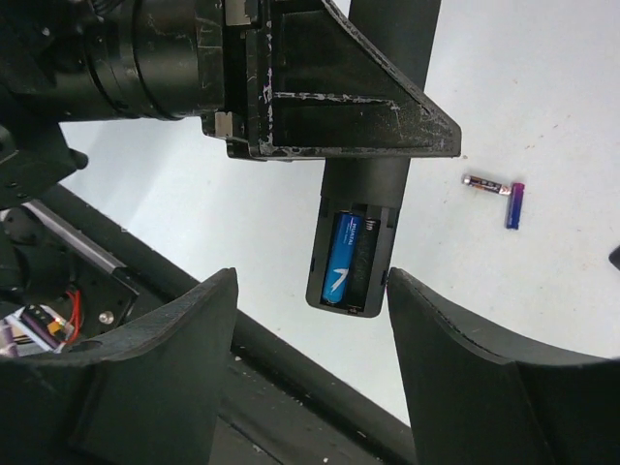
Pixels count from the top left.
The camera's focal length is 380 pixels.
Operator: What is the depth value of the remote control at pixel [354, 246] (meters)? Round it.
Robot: 0.18
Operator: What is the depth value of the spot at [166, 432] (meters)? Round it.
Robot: 0.08
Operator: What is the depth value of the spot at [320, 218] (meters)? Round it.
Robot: 0.18
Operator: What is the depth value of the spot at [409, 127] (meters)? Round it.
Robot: 0.16
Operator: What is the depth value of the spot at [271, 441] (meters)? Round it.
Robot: 0.37
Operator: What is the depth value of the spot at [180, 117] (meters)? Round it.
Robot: 0.19
